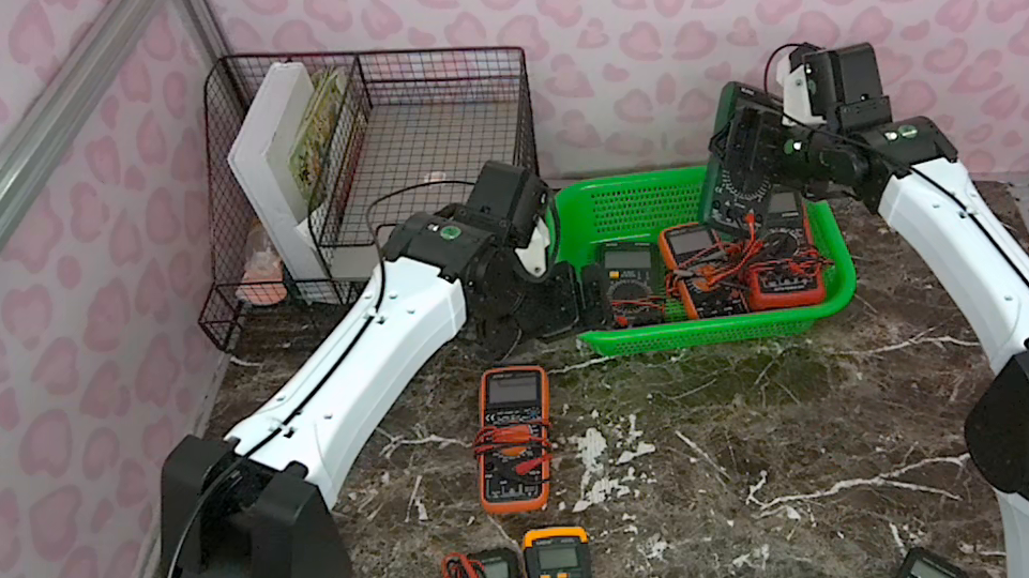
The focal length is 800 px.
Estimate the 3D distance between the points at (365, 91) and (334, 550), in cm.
75.0
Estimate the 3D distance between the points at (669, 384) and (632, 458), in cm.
11.0
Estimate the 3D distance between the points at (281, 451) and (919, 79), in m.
0.976
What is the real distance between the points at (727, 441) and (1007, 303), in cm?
45.9
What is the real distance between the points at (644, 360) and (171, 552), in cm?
64.0
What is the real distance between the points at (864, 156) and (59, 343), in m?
0.792
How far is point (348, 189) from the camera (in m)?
1.007
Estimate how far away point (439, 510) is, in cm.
91.0
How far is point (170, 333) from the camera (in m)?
0.997
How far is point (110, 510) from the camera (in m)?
0.881
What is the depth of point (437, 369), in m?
1.029
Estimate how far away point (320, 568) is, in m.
0.467
